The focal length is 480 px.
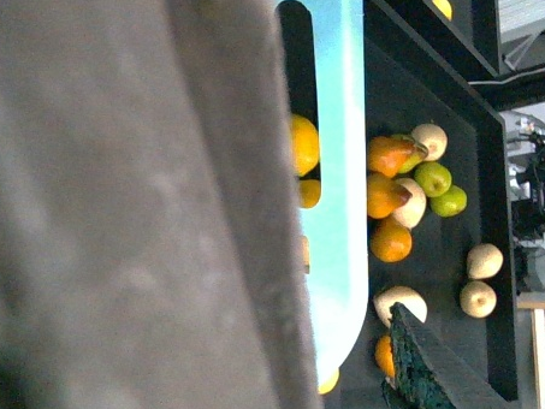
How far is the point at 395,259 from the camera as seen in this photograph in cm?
86.0

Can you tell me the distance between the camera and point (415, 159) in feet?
3.030

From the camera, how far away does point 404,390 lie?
0.086 m

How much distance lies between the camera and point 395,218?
875 mm

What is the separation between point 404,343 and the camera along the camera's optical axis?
8.9 centimetres

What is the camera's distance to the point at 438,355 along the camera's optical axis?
80 mm

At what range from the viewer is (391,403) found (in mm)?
93

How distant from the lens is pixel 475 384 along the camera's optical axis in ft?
0.241

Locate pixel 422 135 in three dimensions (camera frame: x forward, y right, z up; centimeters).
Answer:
(98.3, 31.1, 14.3)

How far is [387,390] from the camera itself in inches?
3.72
